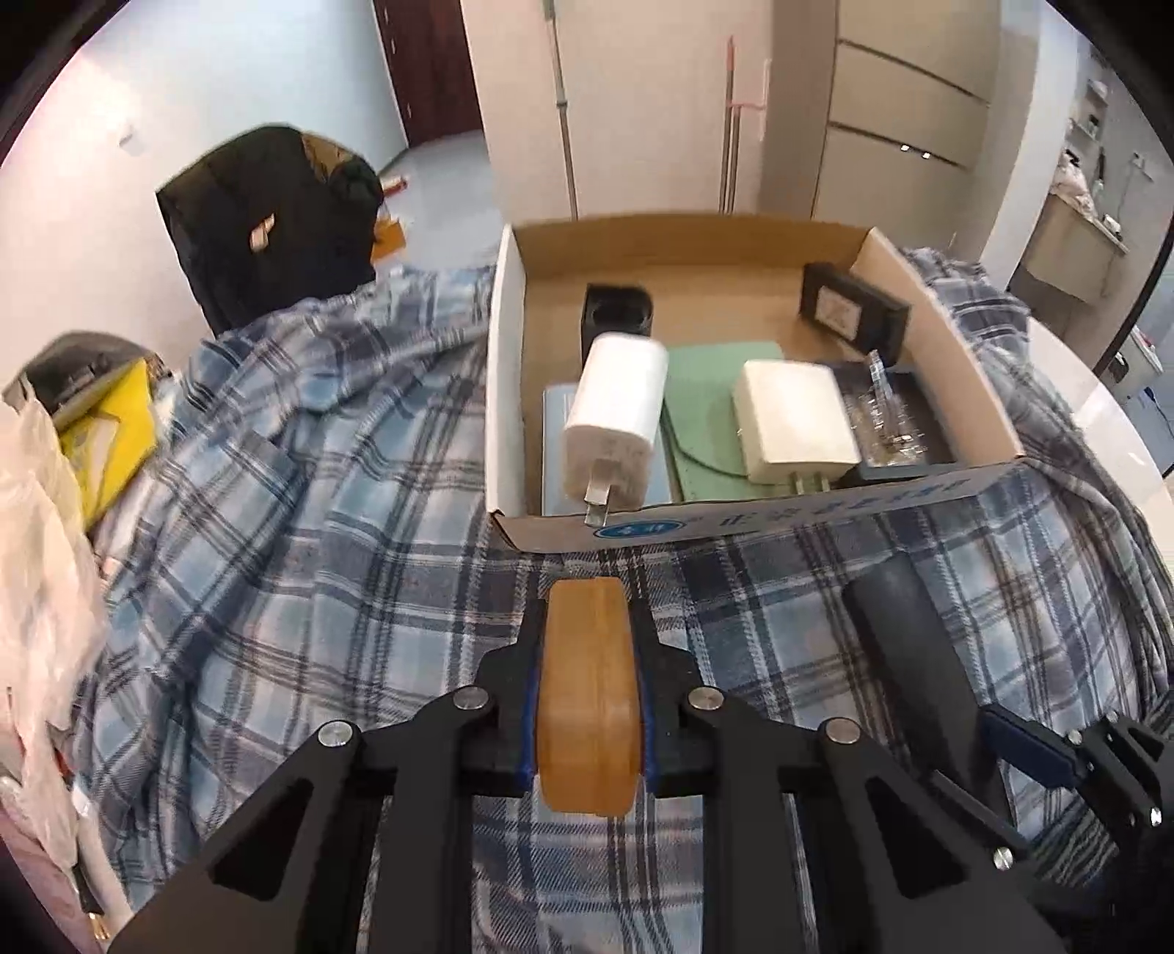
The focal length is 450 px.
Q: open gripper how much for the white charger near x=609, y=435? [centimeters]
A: approximately 2.5 centimeters
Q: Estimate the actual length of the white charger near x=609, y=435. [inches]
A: approximately 2.5 inches
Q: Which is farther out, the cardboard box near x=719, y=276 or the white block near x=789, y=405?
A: the cardboard box
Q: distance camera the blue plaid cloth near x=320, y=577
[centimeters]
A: approximately 15.2 centimeters
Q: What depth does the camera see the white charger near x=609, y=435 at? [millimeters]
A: approximately 123 millimeters
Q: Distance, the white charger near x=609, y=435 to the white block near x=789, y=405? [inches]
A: approximately 3.6 inches
